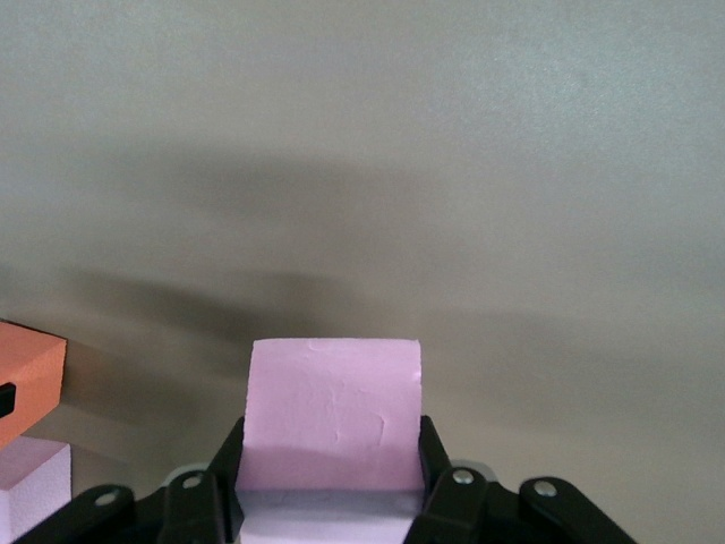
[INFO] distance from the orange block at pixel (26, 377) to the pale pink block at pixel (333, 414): 26 centimeters
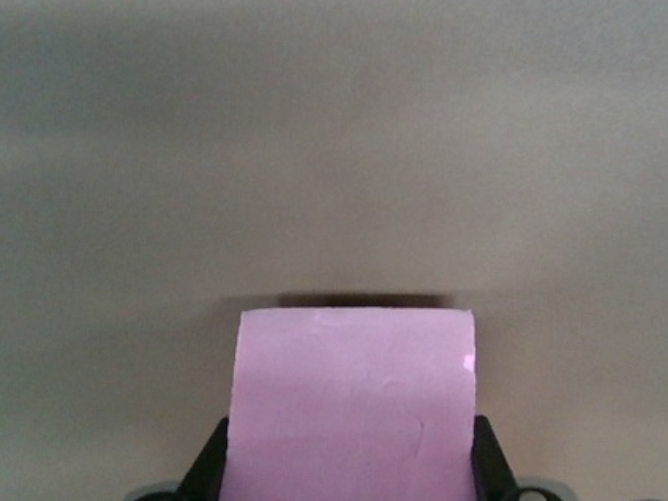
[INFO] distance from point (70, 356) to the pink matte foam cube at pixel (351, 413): 11 centimeters
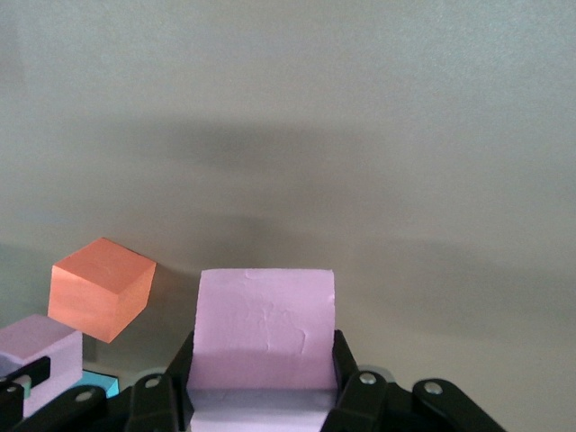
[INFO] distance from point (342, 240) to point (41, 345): 27 centimeters
